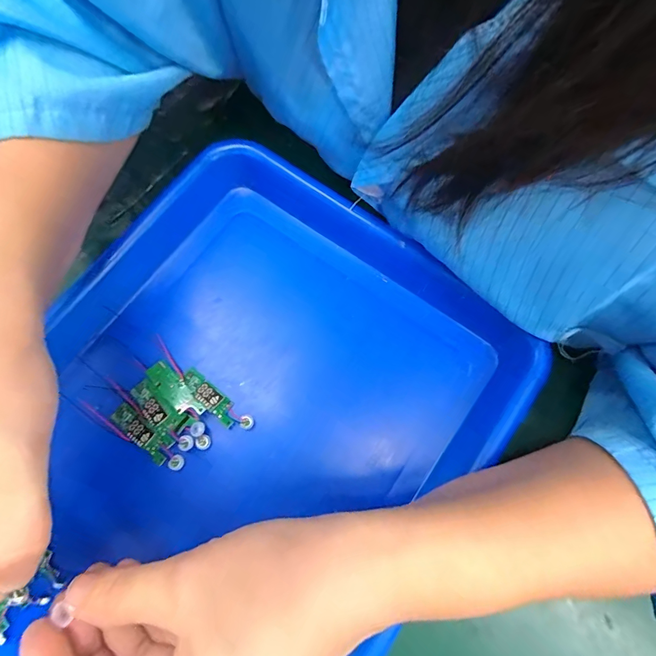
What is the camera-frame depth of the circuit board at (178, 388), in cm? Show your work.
Opposite edges: (151, 366), (200, 415)
True size across the view ~ 4.0 cm
Size in the image = sqrt((200 - 151)**2 + (415 - 366)**2) = 69 px
Focal length ~ 400 px
Distance = focal length * true size / size in the image = 400 * 4.0 / 69 = 23.2 cm
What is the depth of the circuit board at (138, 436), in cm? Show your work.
Opposite edges: (113, 412), (166, 457)
True size across the view ~ 4.0 cm
Size in the image = sqrt((166 - 113)**2 + (457 - 412)**2) = 70 px
Distance = focal length * true size / size in the image = 400 * 4.0 / 70 = 22.9 cm
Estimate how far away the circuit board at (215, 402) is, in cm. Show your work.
Opposite edges: (183, 375), (249, 430)
True size across the view ~ 5.0 cm
Size in the image = sqrt((249 - 183)**2 + (430 - 375)**2) = 86 px
Distance = focal length * true size / size in the image = 400 * 5.0 / 86 = 23.3 cm
